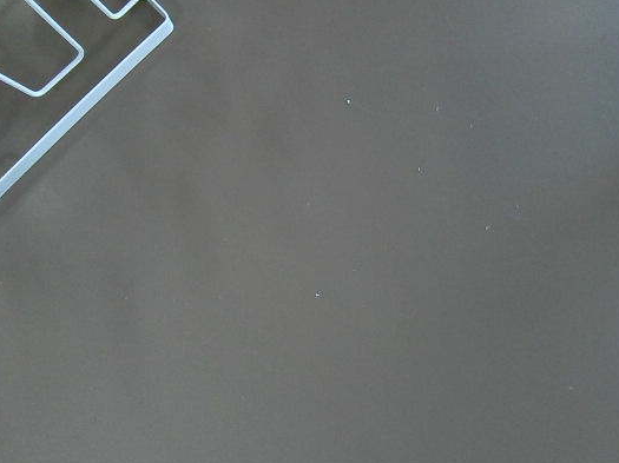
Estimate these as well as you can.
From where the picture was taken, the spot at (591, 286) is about 361 millimetres away.
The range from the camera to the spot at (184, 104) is 371 millimetres.
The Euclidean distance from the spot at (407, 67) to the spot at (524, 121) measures 87 millimetres.
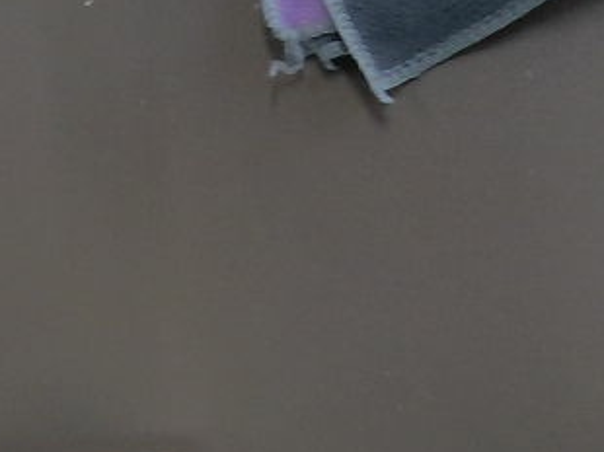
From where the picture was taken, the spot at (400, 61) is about 313 millimetres away.
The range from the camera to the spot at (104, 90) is 348 millimetres.
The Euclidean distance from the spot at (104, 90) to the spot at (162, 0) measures 40 millimetres.
